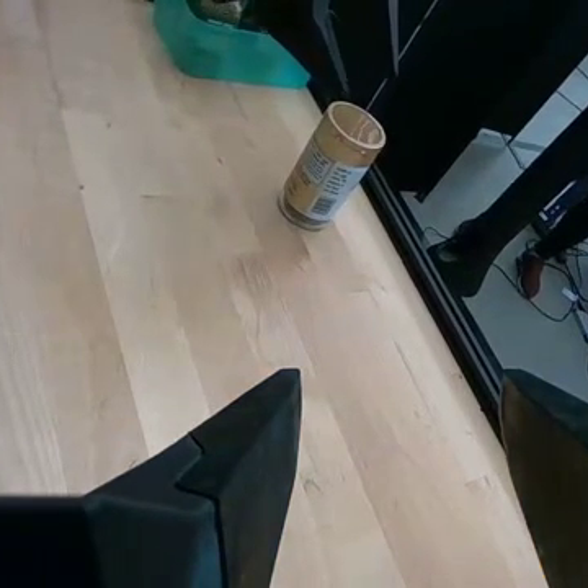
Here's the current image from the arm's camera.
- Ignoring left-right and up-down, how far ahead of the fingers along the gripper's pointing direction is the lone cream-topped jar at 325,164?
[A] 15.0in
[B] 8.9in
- A
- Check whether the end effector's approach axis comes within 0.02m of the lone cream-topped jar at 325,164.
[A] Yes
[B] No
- B
